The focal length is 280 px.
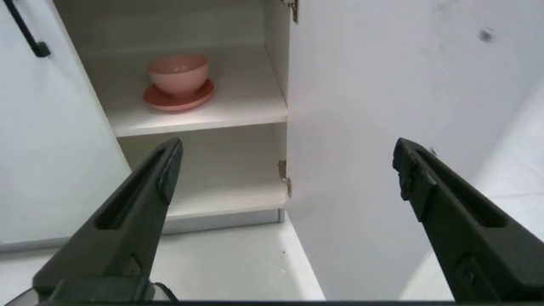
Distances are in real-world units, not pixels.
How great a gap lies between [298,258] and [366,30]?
2.125 feet

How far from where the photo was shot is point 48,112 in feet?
1.64

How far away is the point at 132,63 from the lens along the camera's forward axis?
78.9 centimetres

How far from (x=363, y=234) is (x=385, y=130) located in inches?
6.57

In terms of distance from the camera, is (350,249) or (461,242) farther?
(350,249)

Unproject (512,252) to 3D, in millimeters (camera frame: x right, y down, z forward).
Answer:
(60, 24, 68)

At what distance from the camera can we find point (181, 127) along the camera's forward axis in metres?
0.58

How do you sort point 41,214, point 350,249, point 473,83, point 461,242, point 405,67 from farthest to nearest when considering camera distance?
point 41,214 → point 350,249 → point 405,67 → point 473,83 → point 461,242

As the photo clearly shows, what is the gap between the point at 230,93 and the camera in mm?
667

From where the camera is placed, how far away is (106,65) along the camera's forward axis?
0.79 metres

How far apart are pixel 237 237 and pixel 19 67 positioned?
63.1 centimetres

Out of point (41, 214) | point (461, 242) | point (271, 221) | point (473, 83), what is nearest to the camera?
point (461, 242)

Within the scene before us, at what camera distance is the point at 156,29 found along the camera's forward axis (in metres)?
0.87

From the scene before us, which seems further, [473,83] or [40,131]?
[40,131]

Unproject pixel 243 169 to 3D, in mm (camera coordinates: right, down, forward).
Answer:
(-84, 46, 863)

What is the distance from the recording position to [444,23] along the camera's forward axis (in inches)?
8.23

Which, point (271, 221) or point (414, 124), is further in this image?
point (271, 221)

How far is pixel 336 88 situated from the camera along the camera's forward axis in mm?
387

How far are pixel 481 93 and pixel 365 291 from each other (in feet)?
1.11

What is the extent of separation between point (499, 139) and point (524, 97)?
3.2 cm

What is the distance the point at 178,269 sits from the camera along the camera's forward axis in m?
0.77

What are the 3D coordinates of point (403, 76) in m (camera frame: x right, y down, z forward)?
(0.125, -0.075, 0.260)

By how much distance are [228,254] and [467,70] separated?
739 mm
